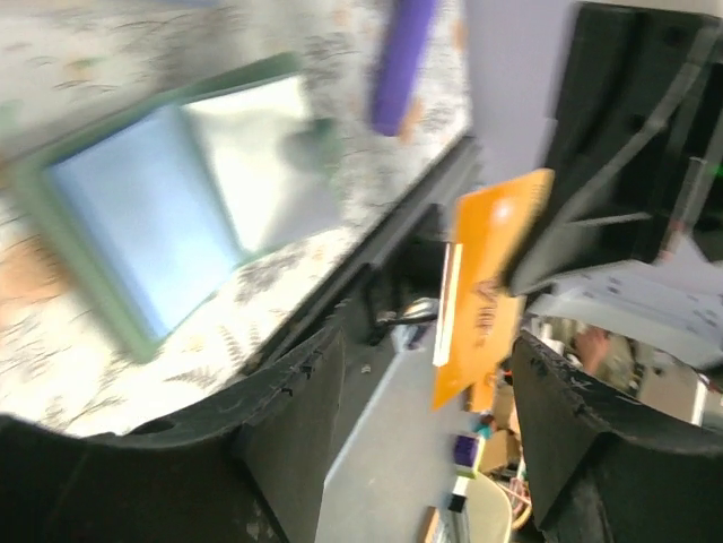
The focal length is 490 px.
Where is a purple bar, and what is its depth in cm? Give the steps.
Pixel: (407, 39)
Edges: (382, 60), (417, 69)
Apparent span = sqrt((417 - 382)**2 + (69 - 60)**2) = 36 px
True span ~ 3.2 cm
Depth = focal length * true span / apparent span = 490 * 3.2 / 36 = 43.6 cm
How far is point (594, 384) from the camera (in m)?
0.099
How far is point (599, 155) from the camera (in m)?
0.186
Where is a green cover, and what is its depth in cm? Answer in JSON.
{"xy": [28, 180], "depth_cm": 18.2}
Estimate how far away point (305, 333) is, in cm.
37.2
